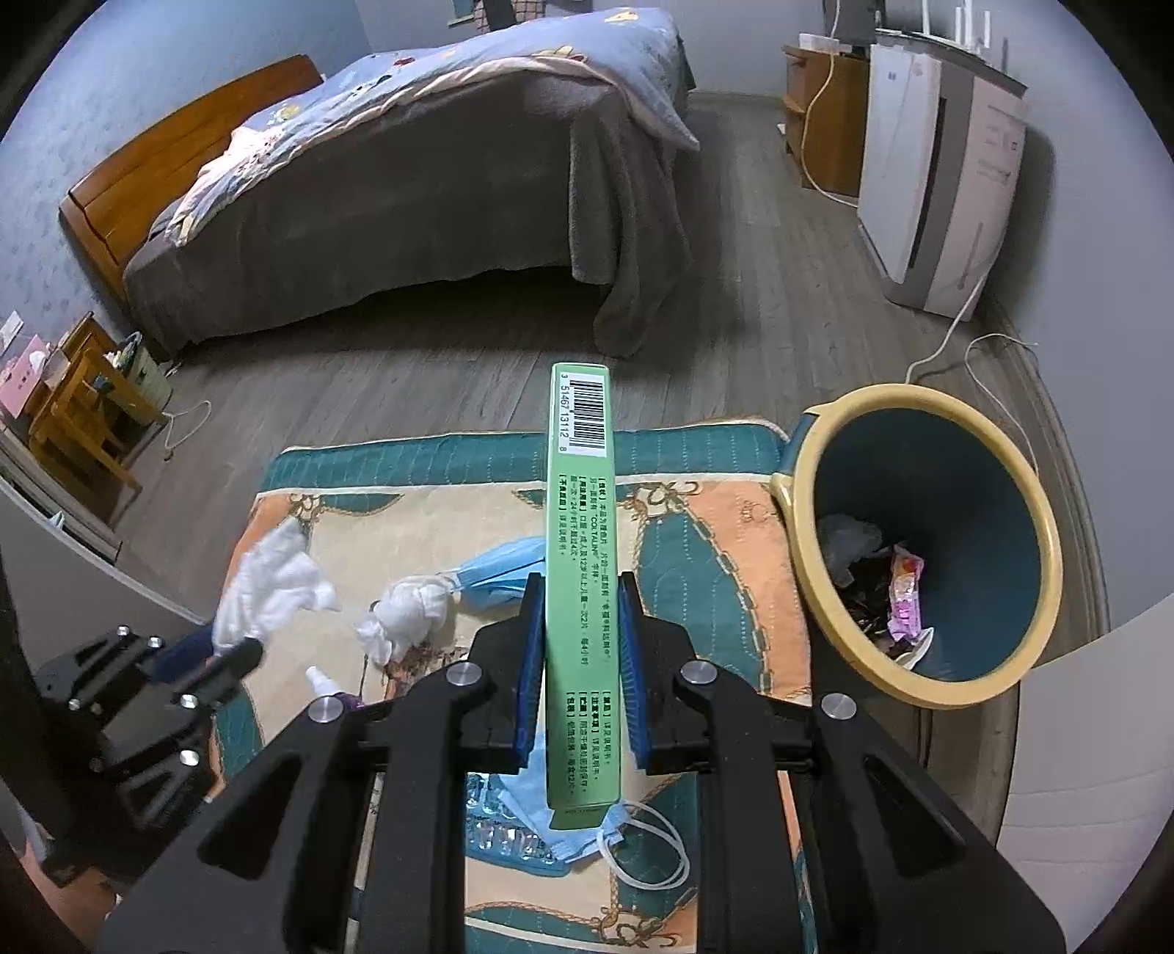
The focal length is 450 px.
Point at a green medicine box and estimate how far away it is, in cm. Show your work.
Position in the image: (580, 455)
Edge pixels: (545, 596), (616, 595)
Span in pixels = √((616 - 545)² + (596 - 595)²) = 71 px
True span ≈ 1.8 cm
Depth = focal length · true span / span in pixels = 450 · 1.8 / 71 = 11.4 cm
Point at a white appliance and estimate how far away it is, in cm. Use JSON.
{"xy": [931, 240], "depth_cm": 58.6}
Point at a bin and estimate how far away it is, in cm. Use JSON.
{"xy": [907, 459], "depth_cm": 33.8}
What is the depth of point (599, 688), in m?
0.098
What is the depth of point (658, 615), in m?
0.275
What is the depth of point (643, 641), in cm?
8.9
